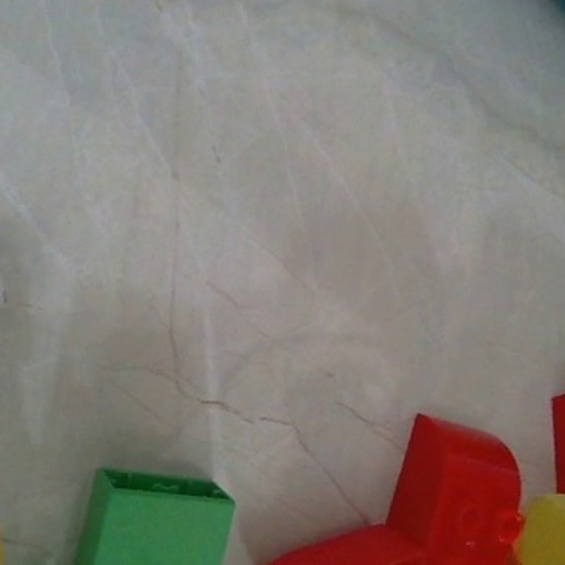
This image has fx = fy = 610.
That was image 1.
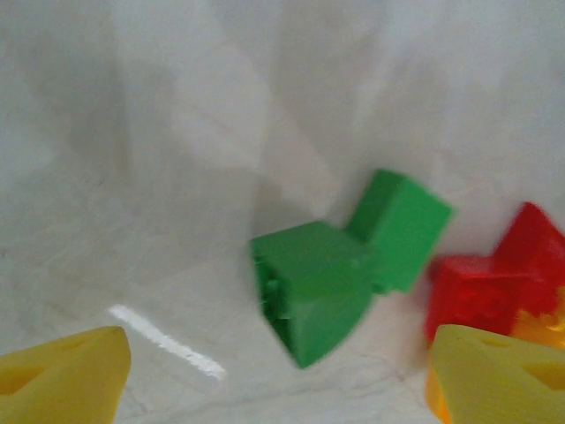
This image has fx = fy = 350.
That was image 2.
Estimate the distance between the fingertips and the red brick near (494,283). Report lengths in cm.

about 10.5 centimeters

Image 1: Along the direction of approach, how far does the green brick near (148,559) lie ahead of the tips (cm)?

about 3.0 centimeters

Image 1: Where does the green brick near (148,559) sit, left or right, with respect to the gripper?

left

